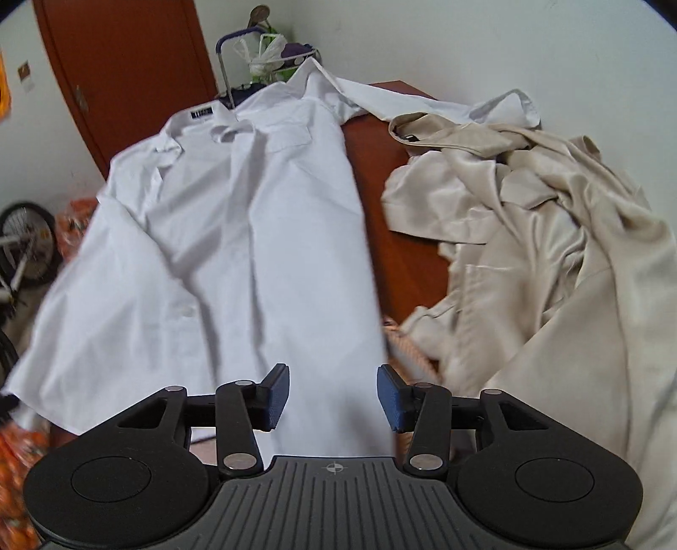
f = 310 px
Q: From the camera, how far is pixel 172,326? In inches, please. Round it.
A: about 10 inches
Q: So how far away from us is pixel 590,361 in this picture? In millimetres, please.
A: about 147 millimetres
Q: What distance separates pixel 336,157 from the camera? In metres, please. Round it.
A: about 0.35 metres
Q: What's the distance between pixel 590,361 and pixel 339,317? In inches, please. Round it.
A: about 7 inches
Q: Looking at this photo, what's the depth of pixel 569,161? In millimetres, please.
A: about 235 millimetres
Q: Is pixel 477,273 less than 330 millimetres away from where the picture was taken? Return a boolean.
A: true
